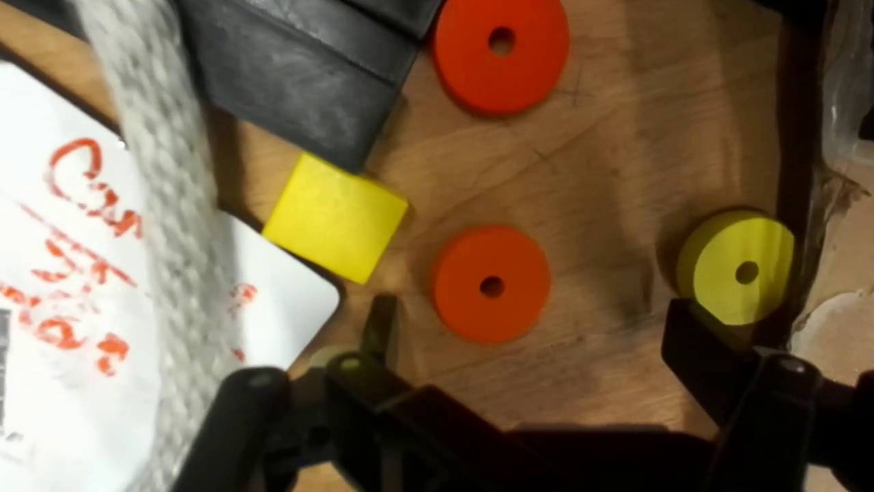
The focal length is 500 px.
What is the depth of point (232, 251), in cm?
13.9
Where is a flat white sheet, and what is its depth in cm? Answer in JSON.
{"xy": [75, 416], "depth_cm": 14.9}
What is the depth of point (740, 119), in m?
0.151
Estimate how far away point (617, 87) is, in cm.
14.5
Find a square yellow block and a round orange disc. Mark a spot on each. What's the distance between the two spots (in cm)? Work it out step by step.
Square yellow block: at (334, 219), depth ≈ 13.7 cm
Round orange disc: at (491, 312), depth ≈ 15.0 cm
Difference across the image ≈ 5.2 cm
Depth difference = 15.0 − 13.7 = 1.3 cm
Straight-line distance = √(difference across the image² + depth difference²) = √(5.2² + 1.3²) = 5.4 cm
